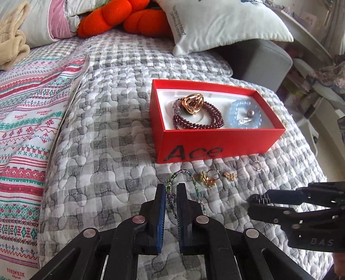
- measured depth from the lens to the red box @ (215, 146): 18 cm
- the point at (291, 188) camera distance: 20 cm
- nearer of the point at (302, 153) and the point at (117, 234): The point at (117, 234)
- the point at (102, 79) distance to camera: 28 cm
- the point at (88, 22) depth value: 44 cm
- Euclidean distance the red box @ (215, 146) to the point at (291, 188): 16 cm
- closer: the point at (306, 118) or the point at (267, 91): The point at (267, 91)
